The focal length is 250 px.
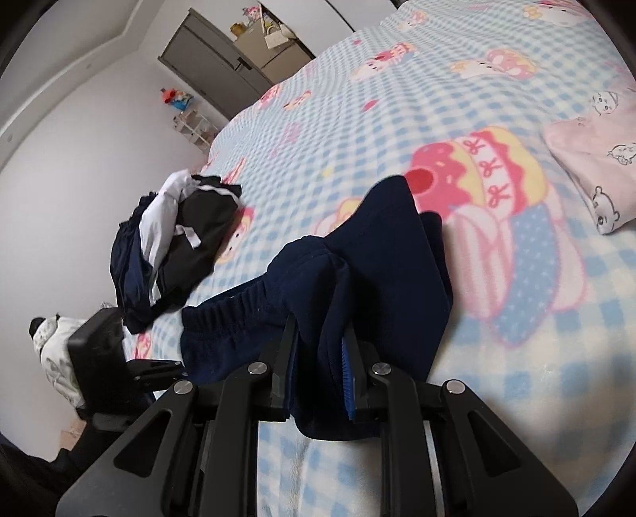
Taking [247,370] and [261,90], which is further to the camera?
[261,90]

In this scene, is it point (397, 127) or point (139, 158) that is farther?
point (139, 158)

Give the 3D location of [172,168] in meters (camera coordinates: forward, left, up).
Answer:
(1.980, 1.441, 0.898)

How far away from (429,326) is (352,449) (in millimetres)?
86

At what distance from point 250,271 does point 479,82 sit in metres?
0.392

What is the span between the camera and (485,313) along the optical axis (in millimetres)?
106

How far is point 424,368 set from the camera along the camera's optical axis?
11.0 centimetres

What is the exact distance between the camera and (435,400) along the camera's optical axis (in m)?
0.064

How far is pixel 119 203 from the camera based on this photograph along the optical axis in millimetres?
1569

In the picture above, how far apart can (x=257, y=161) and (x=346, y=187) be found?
0.392m

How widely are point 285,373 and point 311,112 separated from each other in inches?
23.17

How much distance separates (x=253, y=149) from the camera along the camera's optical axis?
0.661m

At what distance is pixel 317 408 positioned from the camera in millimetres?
108

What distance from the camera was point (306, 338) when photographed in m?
0.108

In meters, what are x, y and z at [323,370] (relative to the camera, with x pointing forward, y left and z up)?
(0.105, -0.003, -0.052)

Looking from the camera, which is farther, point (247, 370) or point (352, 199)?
point (352, 199)

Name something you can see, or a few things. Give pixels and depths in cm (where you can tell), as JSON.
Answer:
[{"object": "bunched navy-blue knit garment", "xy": [358, 278]}, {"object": "blue-checked cartoon-print blanket", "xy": [398, 100], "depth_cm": 29.5}]

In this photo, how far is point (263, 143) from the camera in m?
0.626
